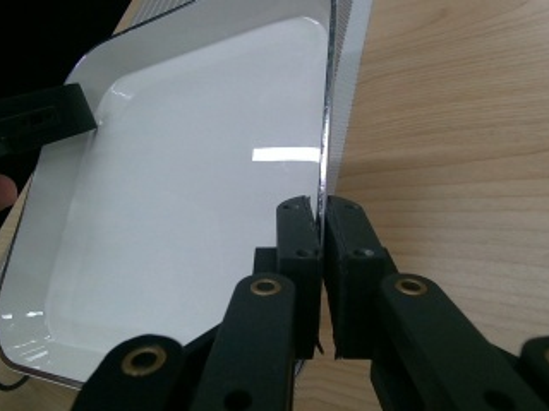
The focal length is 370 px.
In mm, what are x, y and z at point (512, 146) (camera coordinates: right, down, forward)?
(102, -26, 157)

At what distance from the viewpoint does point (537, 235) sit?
0.137 meters

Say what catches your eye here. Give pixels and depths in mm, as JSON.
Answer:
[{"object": "white tray", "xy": [180, 172], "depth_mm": 166}]

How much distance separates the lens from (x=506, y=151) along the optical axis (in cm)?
15.7

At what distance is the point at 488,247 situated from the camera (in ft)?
0.472

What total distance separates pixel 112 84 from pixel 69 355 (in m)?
0.138

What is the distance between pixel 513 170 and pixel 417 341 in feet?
0.428

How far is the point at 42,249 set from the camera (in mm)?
189

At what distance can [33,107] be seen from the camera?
17.0cm

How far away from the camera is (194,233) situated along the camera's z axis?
0.147m

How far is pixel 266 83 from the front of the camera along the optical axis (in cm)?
15.7

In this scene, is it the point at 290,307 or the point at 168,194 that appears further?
the point at 168,194

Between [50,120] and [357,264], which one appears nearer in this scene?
[357,264]

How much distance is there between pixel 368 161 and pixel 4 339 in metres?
0.192

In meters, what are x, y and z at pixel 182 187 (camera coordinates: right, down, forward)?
(-0.040, -0.008, 0.163)

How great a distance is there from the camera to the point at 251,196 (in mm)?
136

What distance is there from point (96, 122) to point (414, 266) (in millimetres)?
177

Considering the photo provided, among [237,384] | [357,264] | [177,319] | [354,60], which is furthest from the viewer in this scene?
[354,60]
